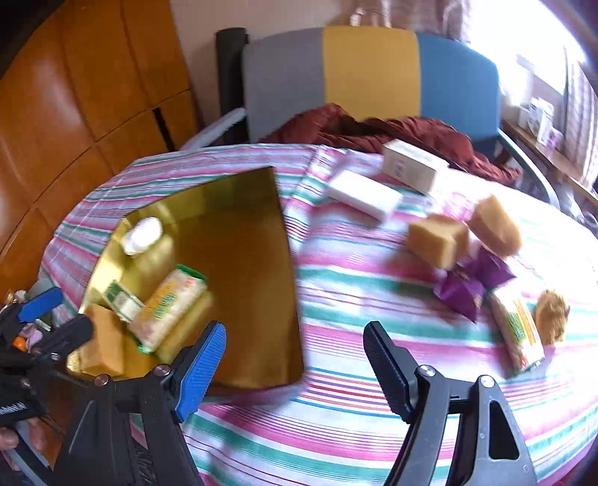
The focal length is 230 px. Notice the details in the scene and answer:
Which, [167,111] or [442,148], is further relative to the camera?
[167,111]

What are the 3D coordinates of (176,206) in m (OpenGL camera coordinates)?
(-0.189, 0.088, -0.328)

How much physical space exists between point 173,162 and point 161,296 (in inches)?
19.40

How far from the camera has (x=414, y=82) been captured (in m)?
0.583

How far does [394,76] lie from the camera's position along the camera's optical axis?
0.598m

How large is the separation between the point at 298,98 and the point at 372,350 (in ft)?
3.292

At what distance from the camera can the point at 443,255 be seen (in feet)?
0.640

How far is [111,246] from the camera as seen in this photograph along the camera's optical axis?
276 millimetres

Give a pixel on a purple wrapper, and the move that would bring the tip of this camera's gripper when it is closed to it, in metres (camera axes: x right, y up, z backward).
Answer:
(471, 284), offset (0.175, 0.013, -0.047)

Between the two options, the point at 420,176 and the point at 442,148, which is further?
the point at 442,148

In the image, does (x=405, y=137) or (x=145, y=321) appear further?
(x=405, y=137)

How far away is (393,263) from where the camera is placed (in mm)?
240

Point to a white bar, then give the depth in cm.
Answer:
[364, 196], 28.8 cm

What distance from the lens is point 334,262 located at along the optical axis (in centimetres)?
24.9

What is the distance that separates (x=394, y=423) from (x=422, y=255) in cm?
17.2

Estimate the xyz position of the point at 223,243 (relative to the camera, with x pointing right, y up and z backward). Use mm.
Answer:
(-93, 22, -294)

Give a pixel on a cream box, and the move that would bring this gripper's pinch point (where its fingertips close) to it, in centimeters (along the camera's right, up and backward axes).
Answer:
(411,167), offset (18.2, 18.1, -17.3)

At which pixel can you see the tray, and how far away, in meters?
(261,261), 0.265 meters

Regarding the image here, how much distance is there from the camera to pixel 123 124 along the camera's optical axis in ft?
2.379

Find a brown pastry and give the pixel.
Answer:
(552, 316)

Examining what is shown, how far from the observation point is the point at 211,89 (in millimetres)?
1066

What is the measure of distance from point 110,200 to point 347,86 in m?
0.933
